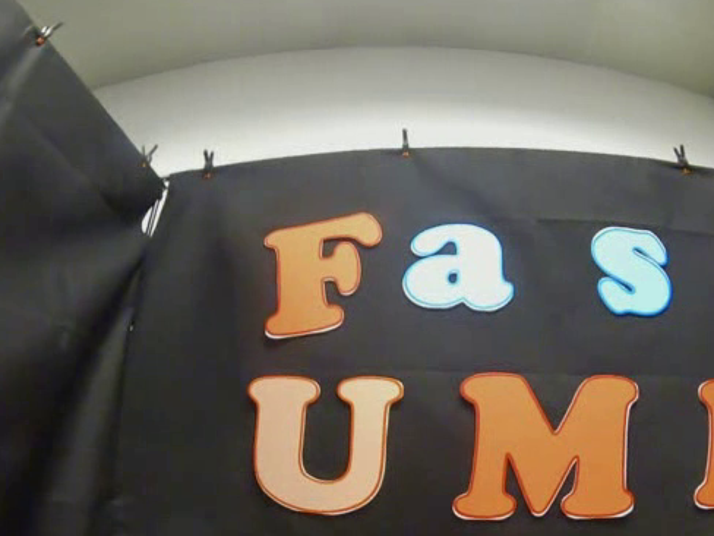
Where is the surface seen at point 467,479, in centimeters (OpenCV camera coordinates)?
(20.2, 41.3, 74.7)

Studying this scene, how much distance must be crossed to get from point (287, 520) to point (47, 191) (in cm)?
86.8

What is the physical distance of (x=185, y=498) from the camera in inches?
30.99

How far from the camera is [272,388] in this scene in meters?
0.90

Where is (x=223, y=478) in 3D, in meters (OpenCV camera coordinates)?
(-0.257, 0.450, 0.804)

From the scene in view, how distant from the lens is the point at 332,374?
89.8 cm

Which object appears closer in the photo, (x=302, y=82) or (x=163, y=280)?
(x=163, y=280)

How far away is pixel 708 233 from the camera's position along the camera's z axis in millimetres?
980

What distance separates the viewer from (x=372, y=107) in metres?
2.04

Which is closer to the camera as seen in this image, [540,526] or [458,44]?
[540,526]

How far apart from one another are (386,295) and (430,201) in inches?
11.74

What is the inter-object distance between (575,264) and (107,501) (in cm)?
114.4

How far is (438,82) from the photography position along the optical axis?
2115mm

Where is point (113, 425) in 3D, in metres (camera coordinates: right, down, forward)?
(-0.518, 0.357, 0.867)

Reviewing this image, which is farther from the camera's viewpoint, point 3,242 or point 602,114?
point 602,114

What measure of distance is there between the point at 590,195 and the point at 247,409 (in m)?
0.97

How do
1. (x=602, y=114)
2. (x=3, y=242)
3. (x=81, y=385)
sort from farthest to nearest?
1. (x=602, y=114)
2. (x=81, y=385)
3. (x=3, y=242)

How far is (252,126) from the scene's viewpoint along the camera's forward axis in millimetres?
2064

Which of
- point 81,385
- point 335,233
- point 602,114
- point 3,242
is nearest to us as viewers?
point 3,242

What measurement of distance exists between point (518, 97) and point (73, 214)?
1.91 m

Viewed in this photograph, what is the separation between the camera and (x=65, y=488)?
0.70m

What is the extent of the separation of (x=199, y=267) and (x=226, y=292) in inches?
4.56

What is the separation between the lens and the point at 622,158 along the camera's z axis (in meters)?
1.14
